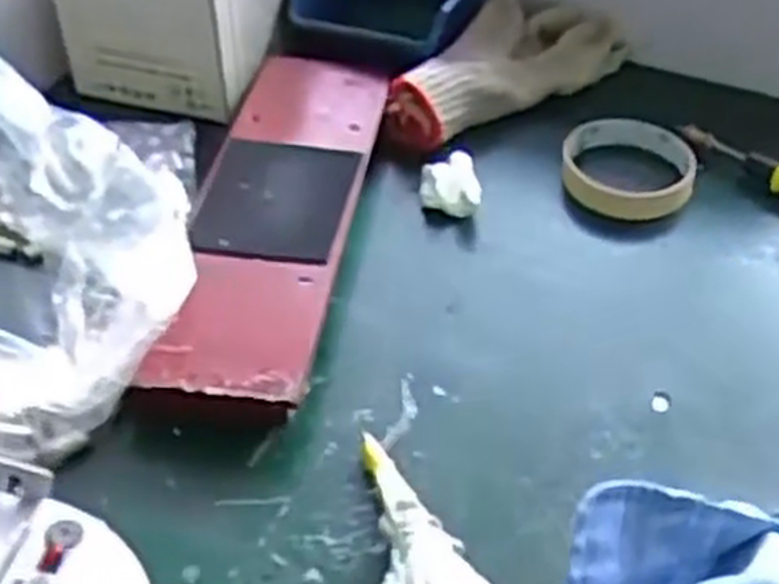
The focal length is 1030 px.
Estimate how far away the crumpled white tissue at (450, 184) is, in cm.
61.4
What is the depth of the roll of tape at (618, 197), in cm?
65.0
